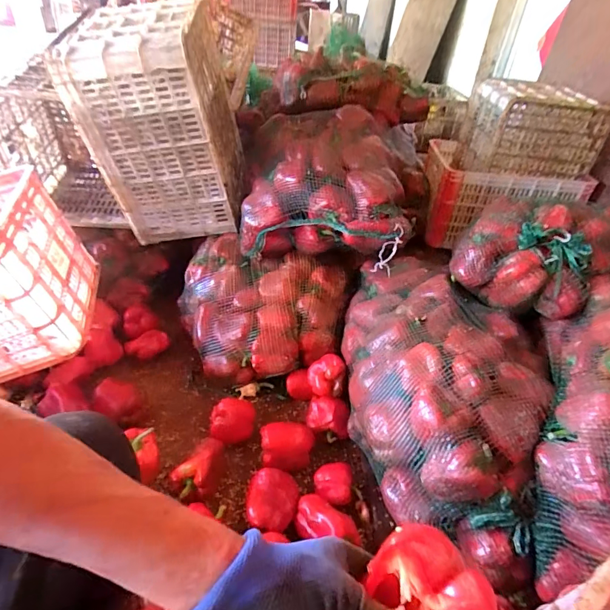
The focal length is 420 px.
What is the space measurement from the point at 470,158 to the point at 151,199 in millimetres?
1152

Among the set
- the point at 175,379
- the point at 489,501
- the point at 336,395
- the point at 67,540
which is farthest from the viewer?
the point at 175,379

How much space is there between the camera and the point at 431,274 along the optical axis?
1034 millimetres

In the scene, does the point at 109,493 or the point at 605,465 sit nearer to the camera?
the point at 109,493

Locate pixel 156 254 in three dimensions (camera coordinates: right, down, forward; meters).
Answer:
(-0.455, -0.155, 1.297)

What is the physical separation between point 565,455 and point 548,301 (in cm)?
33.8

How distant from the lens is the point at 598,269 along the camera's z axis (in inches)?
33.98

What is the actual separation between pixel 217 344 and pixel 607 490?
779 millimetres

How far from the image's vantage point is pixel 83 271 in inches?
40.89

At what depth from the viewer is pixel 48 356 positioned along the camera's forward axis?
35.53 inches

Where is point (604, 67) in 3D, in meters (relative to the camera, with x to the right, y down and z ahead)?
(1.094, -0.866, 1.544)

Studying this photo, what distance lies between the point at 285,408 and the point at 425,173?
102.6 centimetres

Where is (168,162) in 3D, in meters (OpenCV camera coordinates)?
(-0.341, -0.358, 1.061)

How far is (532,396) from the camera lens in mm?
732

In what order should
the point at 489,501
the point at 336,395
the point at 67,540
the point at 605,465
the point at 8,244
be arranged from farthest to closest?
the point at 336,395, the point at 8,244, the point at 489,501, the point at 605,465, the point at 67,540

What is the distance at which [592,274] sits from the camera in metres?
0.86

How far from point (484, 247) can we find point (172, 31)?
2.657 ft

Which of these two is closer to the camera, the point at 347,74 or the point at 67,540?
the point at 67,540

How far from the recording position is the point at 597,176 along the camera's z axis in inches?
58.35

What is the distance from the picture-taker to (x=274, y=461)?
81.6 centimetres

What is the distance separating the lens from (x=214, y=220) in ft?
3.90

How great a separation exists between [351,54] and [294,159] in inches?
24.29
